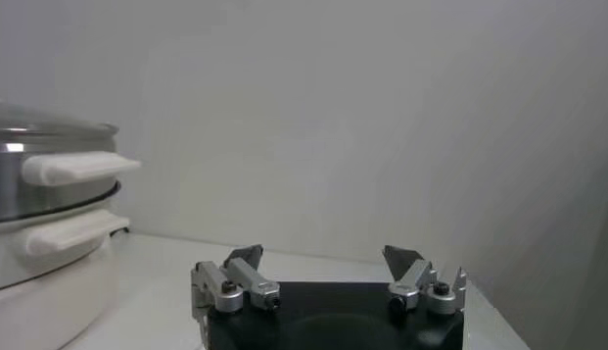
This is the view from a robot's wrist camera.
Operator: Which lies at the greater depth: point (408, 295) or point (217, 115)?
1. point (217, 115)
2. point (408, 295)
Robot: 1. point (217, 115)
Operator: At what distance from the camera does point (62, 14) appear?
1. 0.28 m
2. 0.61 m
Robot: 2. 0.61 m
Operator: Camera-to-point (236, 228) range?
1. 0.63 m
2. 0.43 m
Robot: 1. 0.63 m
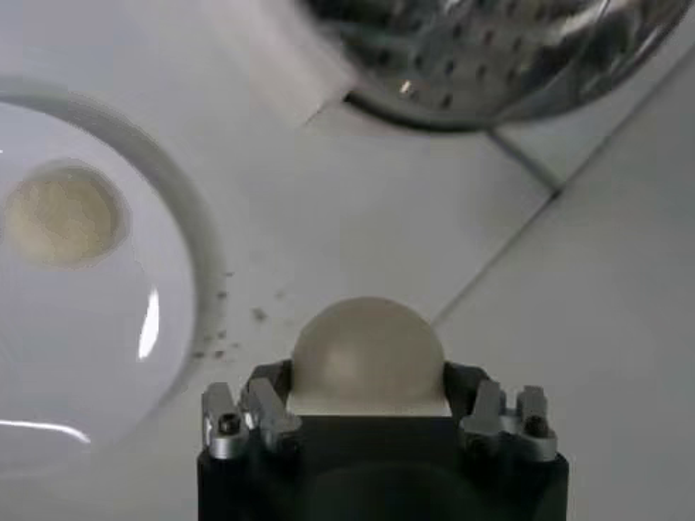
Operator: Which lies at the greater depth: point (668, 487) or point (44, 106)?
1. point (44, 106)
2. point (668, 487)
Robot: 2. point (668, 487)
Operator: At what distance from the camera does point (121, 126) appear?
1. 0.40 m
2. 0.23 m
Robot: 1. 0.40 m
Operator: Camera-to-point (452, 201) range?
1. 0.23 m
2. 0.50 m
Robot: 2. 0.50 m
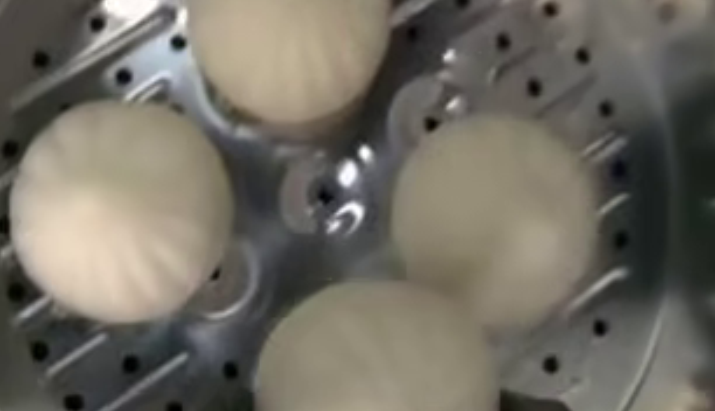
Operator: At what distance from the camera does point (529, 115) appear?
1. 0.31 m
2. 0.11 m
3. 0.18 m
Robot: 1. 0.31 m
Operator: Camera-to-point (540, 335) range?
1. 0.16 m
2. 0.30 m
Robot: 2. 0.30 m
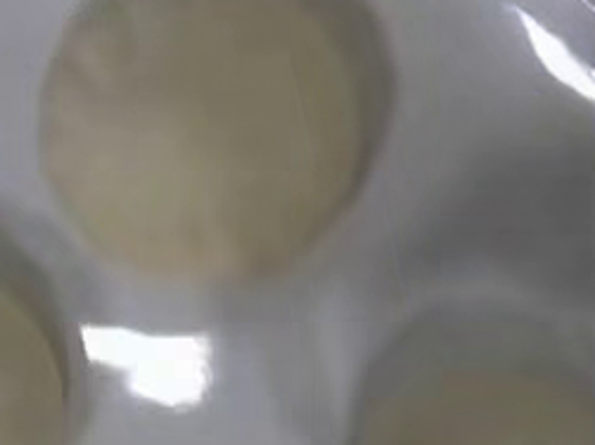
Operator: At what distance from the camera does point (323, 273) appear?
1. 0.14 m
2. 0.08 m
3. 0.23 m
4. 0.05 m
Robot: 3. 0.23 m
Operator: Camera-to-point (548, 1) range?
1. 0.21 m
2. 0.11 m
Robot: 1. 0.21 m
